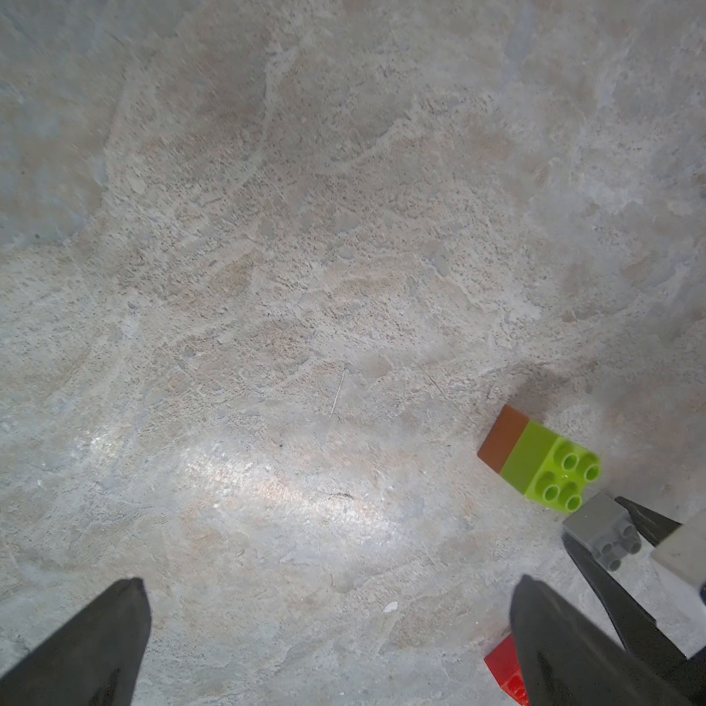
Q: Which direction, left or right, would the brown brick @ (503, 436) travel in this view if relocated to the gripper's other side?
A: left
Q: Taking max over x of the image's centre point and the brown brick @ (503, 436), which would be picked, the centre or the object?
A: the object
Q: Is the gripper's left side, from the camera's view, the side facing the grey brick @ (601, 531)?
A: no
